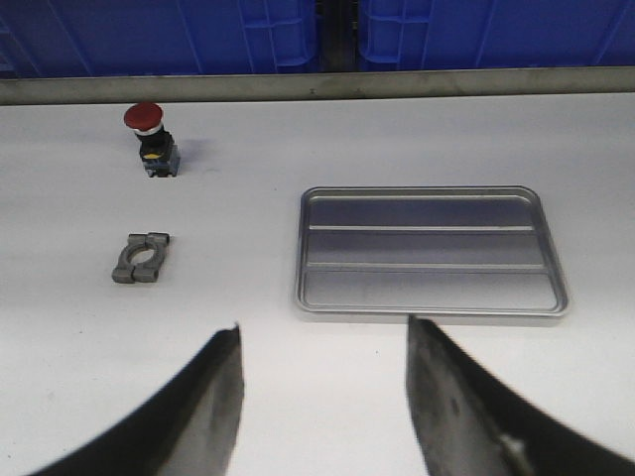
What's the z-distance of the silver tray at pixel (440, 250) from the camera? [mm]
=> approximately 459 millimetres
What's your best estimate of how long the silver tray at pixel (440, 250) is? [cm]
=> approximately 23.2 centimetres
